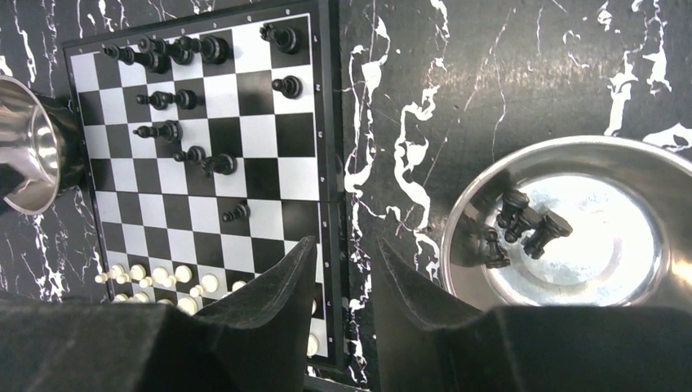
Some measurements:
1. If you cut the picture in two and binned the half with the steel bowl near (39, 130), which half, left or right, did you bin?
left
2. Would the board near (161, 204) get closer to the centre if the camera's view shifted left?
yes
